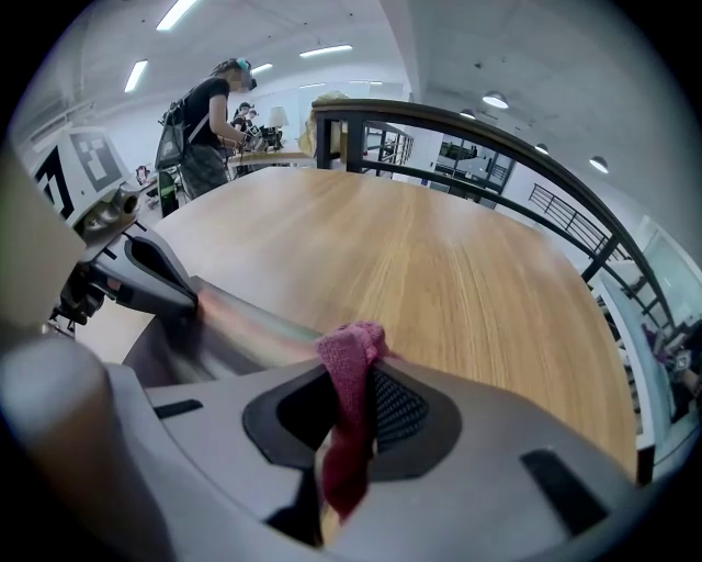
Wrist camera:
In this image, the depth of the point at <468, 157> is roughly 403.3 centimeters.
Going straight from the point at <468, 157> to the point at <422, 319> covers 659.7 centimeters.
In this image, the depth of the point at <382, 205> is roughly 32.2 centimeters.
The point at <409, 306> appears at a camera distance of 15.8 centimeters.
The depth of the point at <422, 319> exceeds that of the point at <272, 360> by 3.6 centimeters.
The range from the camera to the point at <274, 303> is 14.9 centimeters.
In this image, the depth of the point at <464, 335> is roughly 13.8 centimeters.
